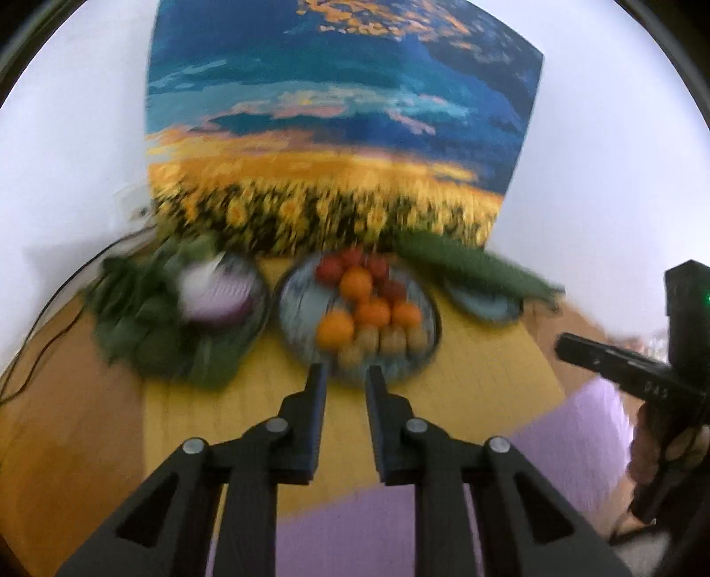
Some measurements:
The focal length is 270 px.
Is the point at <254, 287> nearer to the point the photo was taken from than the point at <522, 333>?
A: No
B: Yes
B: Yes
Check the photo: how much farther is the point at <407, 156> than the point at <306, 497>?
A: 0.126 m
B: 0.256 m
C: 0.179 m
A: 0.126 m
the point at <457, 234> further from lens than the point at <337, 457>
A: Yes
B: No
A: Yes
